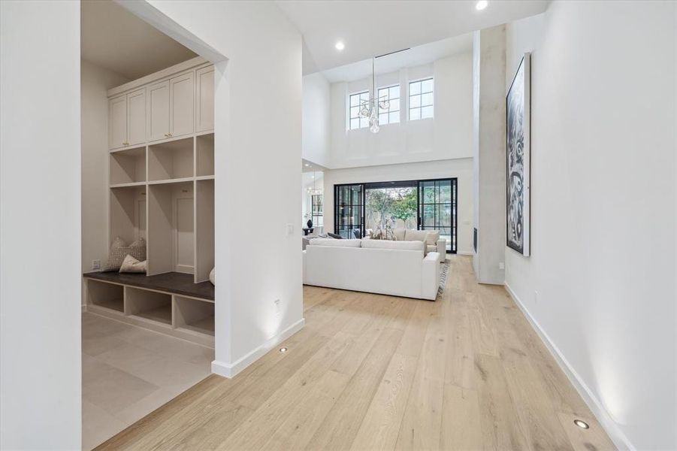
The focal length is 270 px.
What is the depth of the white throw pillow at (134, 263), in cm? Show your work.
Edges: (120, 266), (147, 267)
Actual span ≈ 31.0 cm
Span in the image = √((147 − 120)² + (267 − 266)²) = 27 px
Depth = focal length × actual span ÷ span in the image = 270 × 31.0 ÷ 27 = 310.0 cm
